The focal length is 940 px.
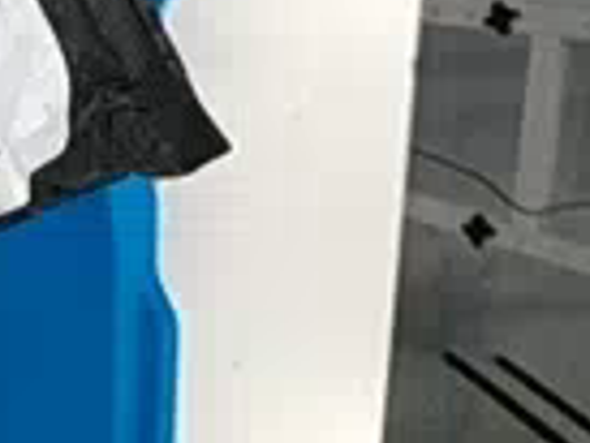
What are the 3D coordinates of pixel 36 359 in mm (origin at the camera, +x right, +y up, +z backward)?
(-75, -41, -269)

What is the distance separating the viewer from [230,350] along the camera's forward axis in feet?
1.261

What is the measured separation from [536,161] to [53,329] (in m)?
1.062

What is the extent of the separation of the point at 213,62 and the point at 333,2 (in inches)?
2.45

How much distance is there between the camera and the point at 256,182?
1.206 ft

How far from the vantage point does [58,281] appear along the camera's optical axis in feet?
0.843

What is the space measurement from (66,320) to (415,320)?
5.333 ft

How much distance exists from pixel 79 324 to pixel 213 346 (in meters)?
0.126

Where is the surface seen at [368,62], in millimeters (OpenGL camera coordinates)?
(28, 65, -394)

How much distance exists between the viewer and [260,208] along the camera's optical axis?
0.373 meters

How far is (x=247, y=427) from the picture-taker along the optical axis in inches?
15.92

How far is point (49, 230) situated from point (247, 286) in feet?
0.451

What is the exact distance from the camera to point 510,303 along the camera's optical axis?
2.061 m

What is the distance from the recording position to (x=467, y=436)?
6.796ft

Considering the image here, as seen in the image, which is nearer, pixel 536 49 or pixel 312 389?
pixel 312 389

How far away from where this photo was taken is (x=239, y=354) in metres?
0.389

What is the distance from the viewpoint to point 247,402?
0.400m

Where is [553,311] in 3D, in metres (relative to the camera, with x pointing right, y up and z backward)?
(0.522, -0.184, -2.184)

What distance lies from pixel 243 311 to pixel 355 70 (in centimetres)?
10.7
